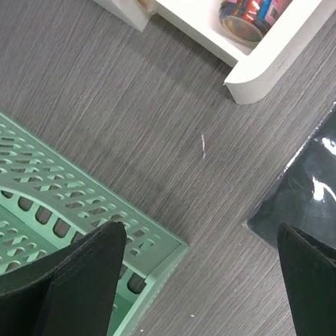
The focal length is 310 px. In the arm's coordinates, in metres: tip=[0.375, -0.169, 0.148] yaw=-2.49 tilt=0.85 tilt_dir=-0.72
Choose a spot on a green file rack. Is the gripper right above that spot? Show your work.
Green file rack: pixel (17, 206)
Going straight down, the gripper lands at: (233, 205)
Gap right in the image: about -0.221 m
Gap up in the image: about -0.005 m
Image right, in the arm's axes = (cos(yaw), sin(yaw)) = (cos(-2.49), sin(-2.49)) = (-0.795, -0.606)
Image up, in the arm's axes = (-sin(yaw), cos(yaw)) = (0.606, -0.795)
Move = gap right * image right + gap up * image up = -0.221 * (-0.795, -0.606) + (-0.005) * (0.606, -0.795) = (0.173, 0.138) m
New position = tip + move = (0.375, -0.169) + (0.173, 0.138) = (0.548, -0.031) m
Length of the move = sqrt(0.173^2 + 0.138^2) = 0.221 m
Lined up (within 0.02 m)? 0.221 >= 0.02, so no
